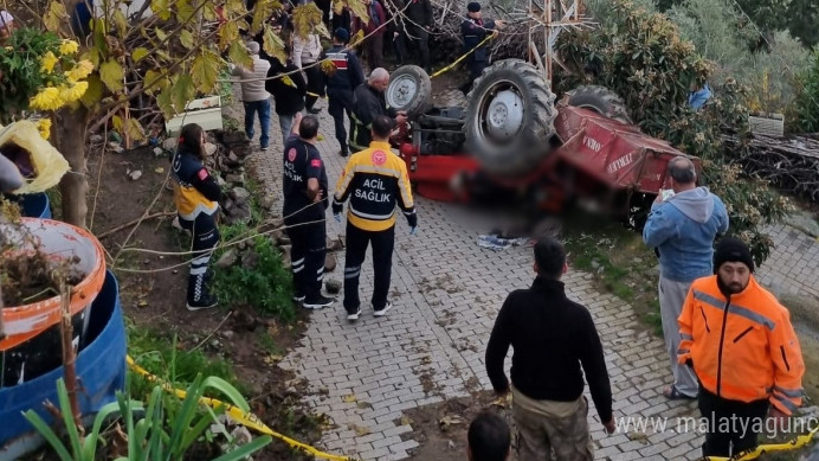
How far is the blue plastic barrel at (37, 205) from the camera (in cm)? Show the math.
Endpoints: (19, 205), (50, 205)
Physical size ≈ 19.7 cm
Apparent size = 50 - 19 = 31 px
Focal length ≈ 780 px
Depth = focal length · physical size / apparent size = 780 · 19.7 / 31 = 495.7 cm
